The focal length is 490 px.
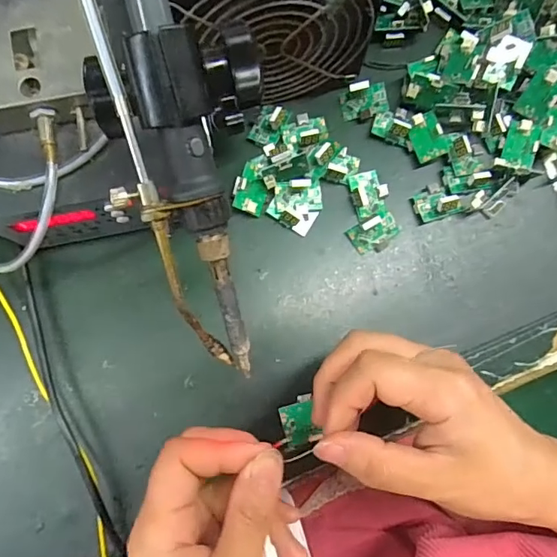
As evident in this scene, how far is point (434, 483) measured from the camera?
0.207 meters

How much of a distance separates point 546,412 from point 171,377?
928 mm

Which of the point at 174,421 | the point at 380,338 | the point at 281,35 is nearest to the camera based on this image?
the point at 380,338

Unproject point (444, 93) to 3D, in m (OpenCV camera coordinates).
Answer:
(0.109, -0.121, 0.318)

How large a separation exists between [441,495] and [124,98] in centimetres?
20.2

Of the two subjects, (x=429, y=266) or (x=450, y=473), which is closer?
(x=450, y=473)

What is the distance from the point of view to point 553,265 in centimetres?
32.5

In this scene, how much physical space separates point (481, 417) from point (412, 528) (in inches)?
5.41

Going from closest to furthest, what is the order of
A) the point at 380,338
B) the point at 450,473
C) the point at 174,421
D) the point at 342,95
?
1. the point at 450,473
2. the point at 380,338
3. the point at 174,421
4. the point at 342,95

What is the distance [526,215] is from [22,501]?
1.225 feet

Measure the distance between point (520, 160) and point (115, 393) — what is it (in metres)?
0.303

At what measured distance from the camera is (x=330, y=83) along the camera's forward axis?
0.332 m

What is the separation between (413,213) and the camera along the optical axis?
1.074ft

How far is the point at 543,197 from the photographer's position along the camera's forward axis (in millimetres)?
328

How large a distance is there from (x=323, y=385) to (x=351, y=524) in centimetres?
14.1

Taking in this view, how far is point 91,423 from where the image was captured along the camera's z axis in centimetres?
31.0

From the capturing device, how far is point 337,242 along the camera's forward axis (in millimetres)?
323

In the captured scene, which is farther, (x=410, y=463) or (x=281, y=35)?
(x=281, y=35)

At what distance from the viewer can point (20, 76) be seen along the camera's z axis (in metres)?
0.236

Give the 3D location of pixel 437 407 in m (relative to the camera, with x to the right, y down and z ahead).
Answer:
(0.068, 0.055, 0.209)

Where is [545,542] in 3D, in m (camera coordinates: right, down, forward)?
(0.137, 0.135, 0.249)

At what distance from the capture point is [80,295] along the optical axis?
1.045 feet

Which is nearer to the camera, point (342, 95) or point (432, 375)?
point (432, 375)
